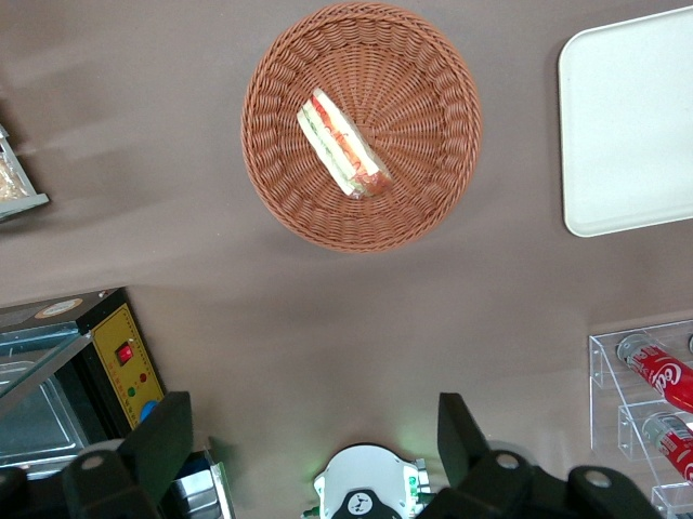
1. For alignment with the round reddish-brown wicker basket located at (433, 205), how should the TCP move across and up or down in its own frame?
(1) left 4.9 in, down 2.5 in
(2) right 4.9 in, down 2.5 in
(3) left 4.9 in, up 2.5 in
(4) right 4.9 in, up 2.5 in
4
2. how to center the jaws on the sandwich located at (344, 145)? left or right, up or down, how much
(1) right 0.4 in, up 5.3 in
(2) right 0.4 in, down 5.3 in
1
3. Tell me how much farther the gripper must advance to line up with the sandwich located at (344, 145).
(1) 26.4 in
(2) 13.2 in
2
4. Project the fingertip-to-round reddish-brown wicker basket located at (433, 205) vector onto the approach axis: how long is it?
(1) 1.8 in
(2) 7.7 in
(3) 3.8 in
(4) 15.8 in
4
